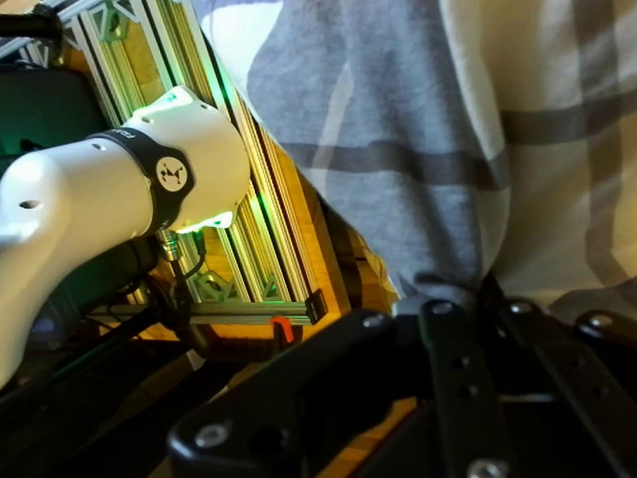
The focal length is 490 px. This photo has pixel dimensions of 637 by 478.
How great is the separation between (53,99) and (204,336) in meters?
0.410

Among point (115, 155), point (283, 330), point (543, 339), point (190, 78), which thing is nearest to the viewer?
point (543, 339)

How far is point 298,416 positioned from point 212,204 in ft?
1.745

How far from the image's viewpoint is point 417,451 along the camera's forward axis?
82mm

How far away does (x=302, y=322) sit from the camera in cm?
68.1

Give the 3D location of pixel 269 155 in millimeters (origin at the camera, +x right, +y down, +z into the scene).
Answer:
(-61, -106, 624)

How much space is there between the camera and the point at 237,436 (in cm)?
8.6

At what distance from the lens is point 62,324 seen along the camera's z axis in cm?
66.0

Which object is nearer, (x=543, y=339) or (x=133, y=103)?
(x=543, y=339)

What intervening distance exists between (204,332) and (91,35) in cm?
46.8

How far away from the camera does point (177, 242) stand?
747 mm

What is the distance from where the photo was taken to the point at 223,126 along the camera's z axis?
0.609 metres

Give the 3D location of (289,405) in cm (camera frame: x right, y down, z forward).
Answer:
(-0.5, 3.1, 9.2)

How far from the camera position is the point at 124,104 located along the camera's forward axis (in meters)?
0.716

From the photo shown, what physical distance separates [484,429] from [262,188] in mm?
574

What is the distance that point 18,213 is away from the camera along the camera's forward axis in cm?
45.3

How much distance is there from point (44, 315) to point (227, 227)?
25.1 centimetres

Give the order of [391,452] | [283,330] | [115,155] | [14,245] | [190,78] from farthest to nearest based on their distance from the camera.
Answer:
[283,330] → [190,78] → [115,155] → [14,245] → [391,452]

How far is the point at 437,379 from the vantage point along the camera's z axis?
3.57 inches

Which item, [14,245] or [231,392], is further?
[14,245]

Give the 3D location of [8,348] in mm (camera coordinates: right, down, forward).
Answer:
(-255, 91, 428)

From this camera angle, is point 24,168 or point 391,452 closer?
point 391,452

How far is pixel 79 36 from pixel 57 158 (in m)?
0.319
